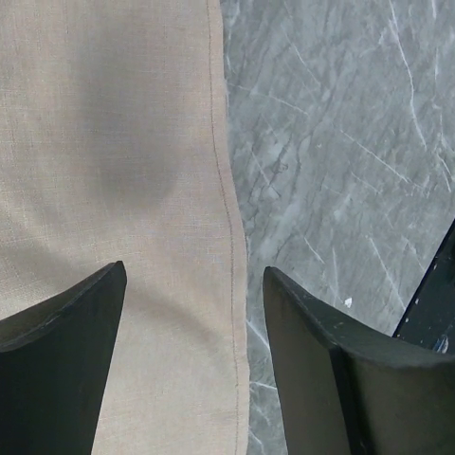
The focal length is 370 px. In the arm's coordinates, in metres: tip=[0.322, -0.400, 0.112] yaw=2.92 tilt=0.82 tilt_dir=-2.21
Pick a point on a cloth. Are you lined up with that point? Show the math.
Cloth: pixel (66, 142)
Spot straight below the gripper: (139, 236)
Error right in the image: about -0.041 m
Error up in the image: about 0.056 m
Image right, in the arm's axes = (cos(yaw), sin(yaw)) = (cos(2.92), sin(2.92)) = (-0.976, 0.220)
Image up, in the arm's axes = (-sin(yaw), cos(yaw)) = (-0.220, -0.976)
Move = error right * image right + error up * image up = -0.041 * (-0.976, 0.220) + 0.056 * (-0.220, -0.976) = (0.028, -0.064) m
Target = tip + move = (0.322, -0.400) + (0.028, -0.064) = (0.350, -0.464) m
Distance to move = sqrt(0.028^2 + (-0.064)^2) = 0.070 m
Lined up (within 0.02 m)? 0.070 >= 0.02, so no
